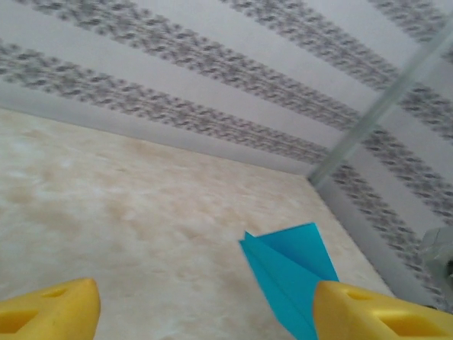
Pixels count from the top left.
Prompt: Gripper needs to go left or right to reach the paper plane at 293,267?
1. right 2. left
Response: 1

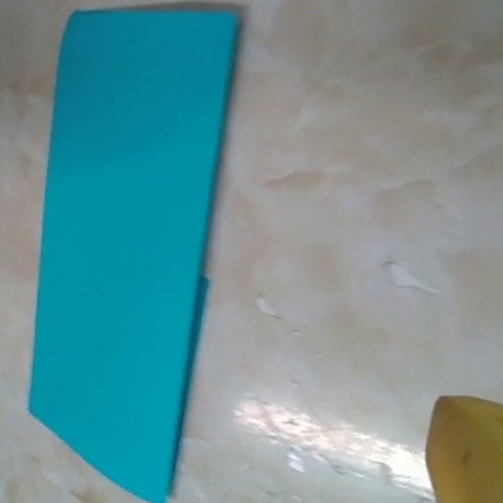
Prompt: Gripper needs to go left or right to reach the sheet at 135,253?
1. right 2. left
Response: 2

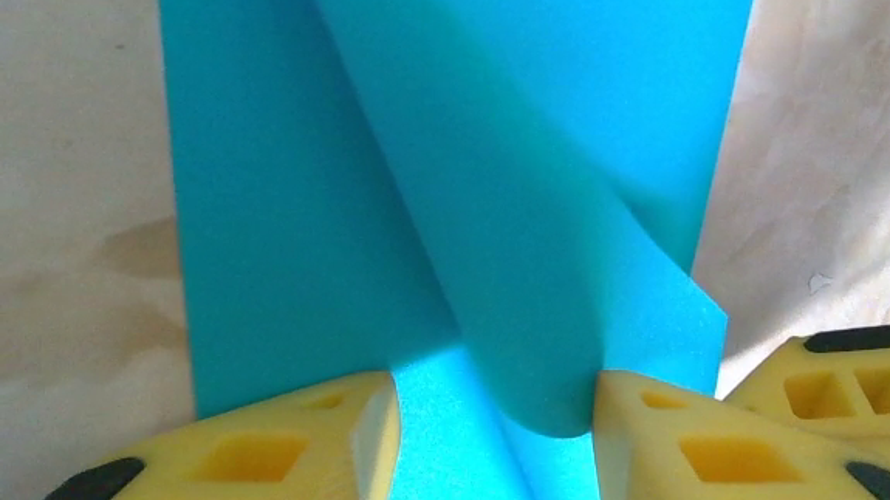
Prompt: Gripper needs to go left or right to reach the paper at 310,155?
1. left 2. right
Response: 1

